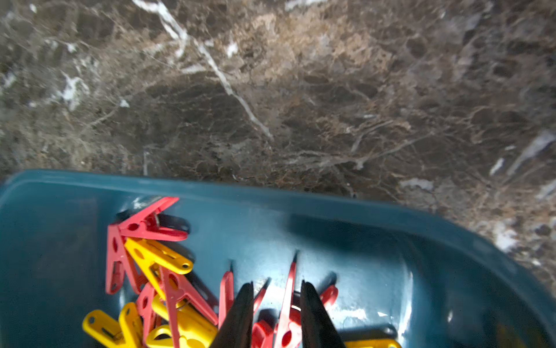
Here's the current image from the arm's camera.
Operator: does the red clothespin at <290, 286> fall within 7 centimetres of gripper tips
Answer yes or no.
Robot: yes
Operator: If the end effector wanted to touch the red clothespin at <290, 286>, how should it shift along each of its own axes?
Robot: right by 0.9 centimetres, then down by 2.5 centimetres, then forward by 2.0 centimetres
